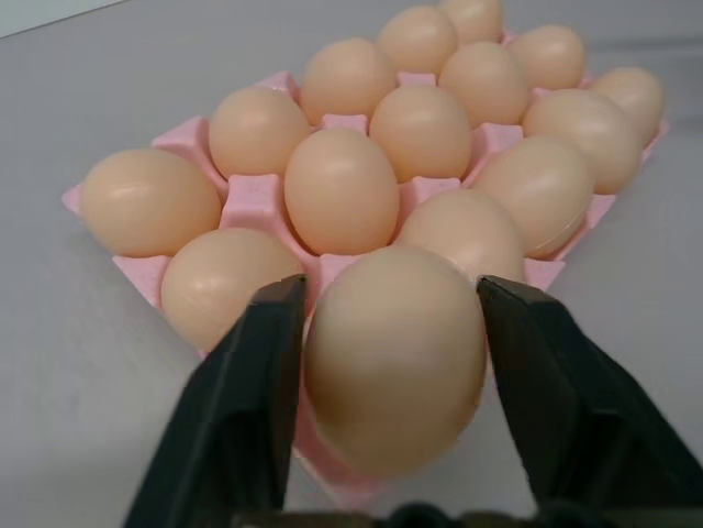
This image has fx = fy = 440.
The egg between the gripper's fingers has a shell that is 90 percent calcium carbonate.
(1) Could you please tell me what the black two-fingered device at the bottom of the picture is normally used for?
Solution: Gripping and picking up objects
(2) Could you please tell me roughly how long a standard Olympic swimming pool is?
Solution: 50 metres
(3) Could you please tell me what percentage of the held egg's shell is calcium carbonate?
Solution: The held egg's shell is 90 percent calcium carbonate.
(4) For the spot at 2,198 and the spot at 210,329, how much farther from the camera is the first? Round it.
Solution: 5cm
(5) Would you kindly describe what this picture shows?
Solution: A black gripper is holding an egg at the near end of a pink tray filled with light brown eggs on a grey surface.
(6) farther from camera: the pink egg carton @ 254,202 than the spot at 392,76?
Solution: no
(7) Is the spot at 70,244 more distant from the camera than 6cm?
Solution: yes
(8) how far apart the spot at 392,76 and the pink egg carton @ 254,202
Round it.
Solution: 8cm
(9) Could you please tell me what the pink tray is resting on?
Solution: A flat grey surface
